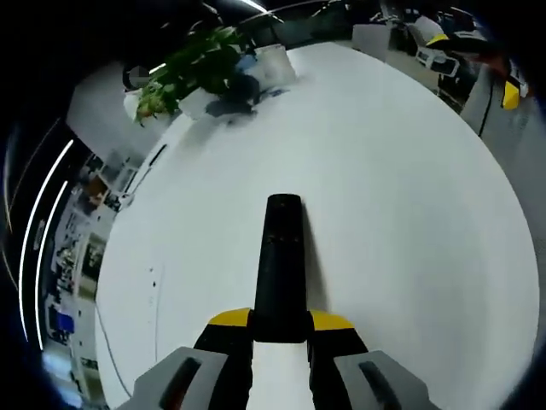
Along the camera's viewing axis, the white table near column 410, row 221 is 0.151 m out.
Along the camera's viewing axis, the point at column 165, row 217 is 0.328 m out.
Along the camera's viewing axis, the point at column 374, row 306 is 0.132 m out.
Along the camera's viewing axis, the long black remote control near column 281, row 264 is 0.130 m out.
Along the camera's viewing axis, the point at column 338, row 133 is 0.246 m out.
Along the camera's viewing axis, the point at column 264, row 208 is 0.229 m out.
